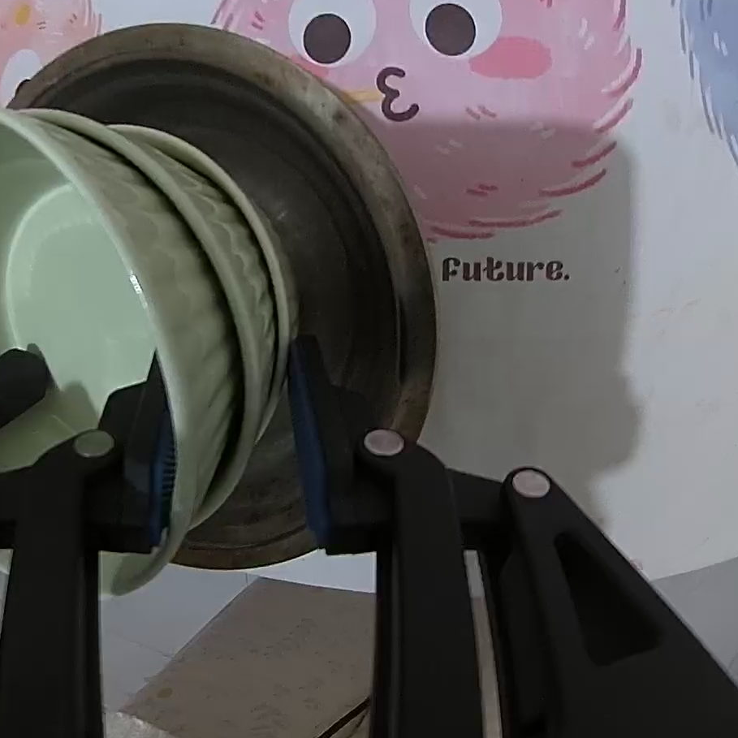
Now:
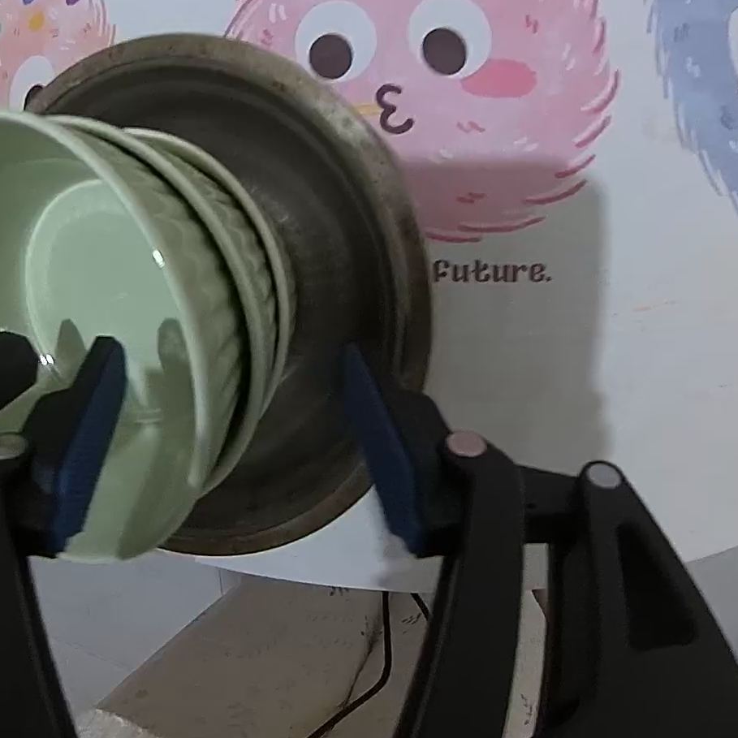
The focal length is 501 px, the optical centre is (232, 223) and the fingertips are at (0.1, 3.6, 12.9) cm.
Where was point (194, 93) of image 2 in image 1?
[177, 85]
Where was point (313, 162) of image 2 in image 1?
[307, 157]
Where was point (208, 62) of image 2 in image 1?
[188, 54]
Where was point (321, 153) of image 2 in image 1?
[313, 148]
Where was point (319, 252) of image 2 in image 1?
[320, 250]
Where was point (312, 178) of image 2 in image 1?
[307, 173]
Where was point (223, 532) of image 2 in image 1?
[221, 546]
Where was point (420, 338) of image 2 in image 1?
[422, 344]
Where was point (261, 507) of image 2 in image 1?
[260, 520]
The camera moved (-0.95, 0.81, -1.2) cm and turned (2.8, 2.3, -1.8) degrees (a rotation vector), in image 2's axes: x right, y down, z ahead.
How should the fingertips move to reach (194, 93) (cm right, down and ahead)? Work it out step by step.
Match in image 1: (177, 85)
Lens distortion: small
Without the rotation = (177, 85) rotated by (-2.8, -2.3, 1.8) degrees = (161, 108)
Disparity in x = 161 - 194 = -33 px
Pixels from centre = 161 - 232 = -71 px
Depth = (focal length * move right - pixels from centre * move ahead) / disparity = (501 * (-0.95) - (-71) * (-1.2)) / (-33) = (-475.95 - 85.2) / (-33) = -561.15 / (-33) = 17.0 cm
Right of the camera = (x - centre x) * depth / focal length = (194 - 232) * 17.0 / 501 = -1.3 cm
Down from the camera = (y - centre y) * depth / focal length = (93 - 223) * 17.0 / 501 = -4.4 cm
Offset = (right, down, depth) - fingertips = (-1.3, -4.4, 17.0) - (0.1, 3.6, 12.9) = (-1.4, -8.0, 4.1) cm
If I closed now, would that point be between the fingertips? no
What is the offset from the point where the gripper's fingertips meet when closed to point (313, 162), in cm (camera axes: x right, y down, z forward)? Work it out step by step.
Match in image 1: (307, 157)
Lens distortion: small
Without the rotation = (307, 157) rotated by (-2.8, -2.3, 1.8) degrees = (288, 184)
Disparity in x = 288 - 313 = -25 px
Pixels from centre = 288 - 232 = 56 px
Depth = (focal length * move right - pixels from centre * move ahead) / disparity = (501 * (-0.95) - 56 * (-1.2)) / (-25) = (-475.95 - (-67.2)) / (-25) = -408.75 / (-25) = 16.4 cm
Right of the camera = (x - centre x) * depth / focal length = (313 - 232) * 16.4 / 501 = 2.7 cm
Down from the camera = (y - centre y) * depth / focal length = (162 - 223) * 16.4 / 501 = -2.0 cm
Offset = (right, down, depth) - fingertips = (2.7, -2.0, 16.4) - (0.1, 3.6, 12.9) = (2.6, -5.6, 3.5) cm
If I closed now, would that point be between the fingertips? no
